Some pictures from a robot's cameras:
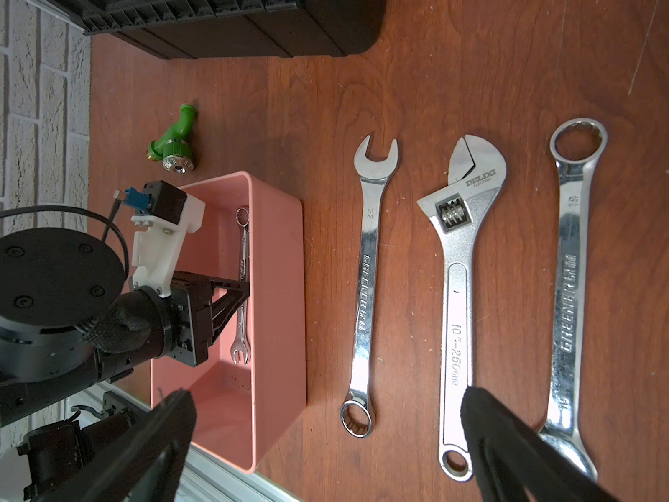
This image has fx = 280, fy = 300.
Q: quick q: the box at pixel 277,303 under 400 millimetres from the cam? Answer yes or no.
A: Yes
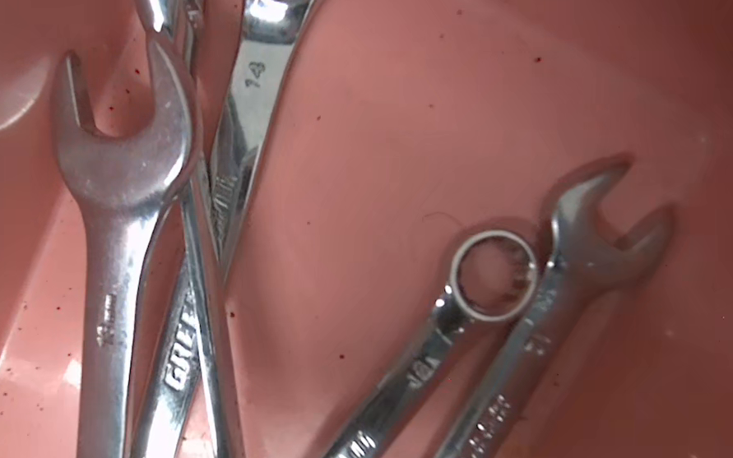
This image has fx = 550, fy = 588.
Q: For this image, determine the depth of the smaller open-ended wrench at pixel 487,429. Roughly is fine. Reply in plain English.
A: Somewhere near 142 millimetres.
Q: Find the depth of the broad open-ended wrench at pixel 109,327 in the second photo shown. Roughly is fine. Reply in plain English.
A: Its depth is about 119 millimetres.
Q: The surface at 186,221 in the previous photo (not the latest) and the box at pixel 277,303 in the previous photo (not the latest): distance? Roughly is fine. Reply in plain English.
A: They're about 100 millimetres apart.
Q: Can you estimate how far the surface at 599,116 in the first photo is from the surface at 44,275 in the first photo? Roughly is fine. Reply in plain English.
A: About 353 millimetres, straight-line.
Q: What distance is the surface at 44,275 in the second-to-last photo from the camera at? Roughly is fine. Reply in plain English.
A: 163 millimetres or so.
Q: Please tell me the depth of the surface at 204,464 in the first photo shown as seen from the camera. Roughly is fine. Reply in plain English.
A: About 376 millimetres.
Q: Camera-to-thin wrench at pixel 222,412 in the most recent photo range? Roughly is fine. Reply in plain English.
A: The depth is 130 millimetres.
